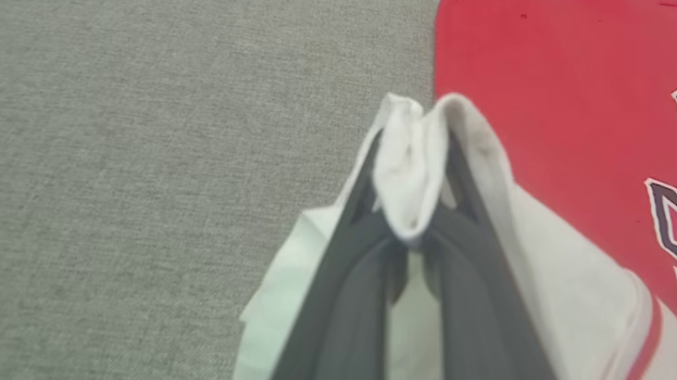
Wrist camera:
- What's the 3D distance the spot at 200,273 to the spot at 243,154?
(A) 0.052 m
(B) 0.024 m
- (A)
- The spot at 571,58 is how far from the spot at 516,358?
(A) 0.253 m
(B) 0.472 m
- (A)
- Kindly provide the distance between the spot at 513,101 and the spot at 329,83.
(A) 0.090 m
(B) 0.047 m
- (A)
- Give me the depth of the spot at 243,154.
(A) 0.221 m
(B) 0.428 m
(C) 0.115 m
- (A)
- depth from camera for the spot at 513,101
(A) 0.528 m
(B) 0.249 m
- (B)
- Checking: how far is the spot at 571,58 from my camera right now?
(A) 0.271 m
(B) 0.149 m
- (A)
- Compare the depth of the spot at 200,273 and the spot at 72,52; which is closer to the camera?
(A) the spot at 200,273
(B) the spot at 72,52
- (A)
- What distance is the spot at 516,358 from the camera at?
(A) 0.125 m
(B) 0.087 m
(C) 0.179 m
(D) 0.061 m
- (D)
